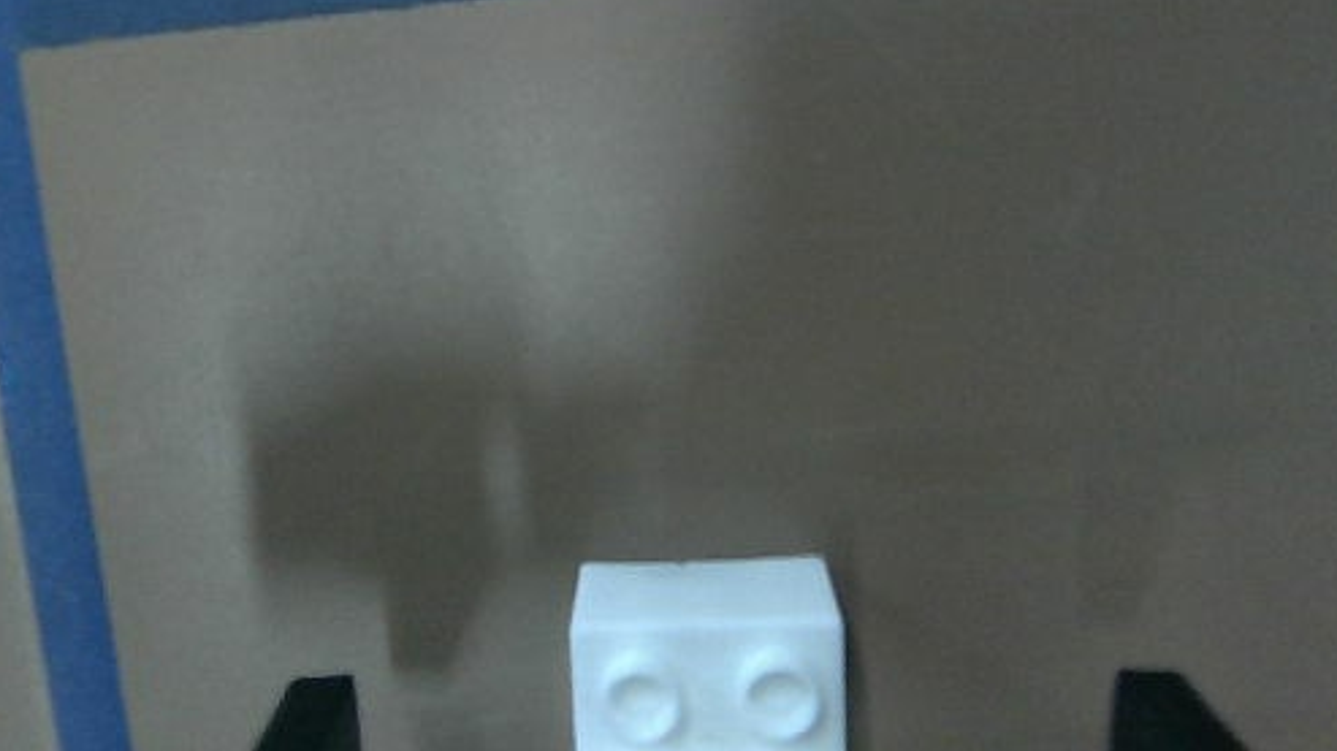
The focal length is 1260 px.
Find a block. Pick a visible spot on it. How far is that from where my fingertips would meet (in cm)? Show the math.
Where the fingertips would meet: pixel (741, 689), depth ≈ 16.0 cm
Block: pixel (709, 749), depth ≈ 14.7 cm
Ahead = object depth - fingertip depth = 14.7 - 16.0 = -1.3 cm
Right of the fingertips ≈ -0.5 cm
Down from the fingertips ≈ 0.2 cm
Straight-line distance = √(ahead² + right² + down²) = √((-1.3)² + (-0.5)² + 0.2²) = 1.4 cm
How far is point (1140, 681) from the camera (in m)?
0.140
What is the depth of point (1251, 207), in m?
0.159
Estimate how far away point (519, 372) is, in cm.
16.4
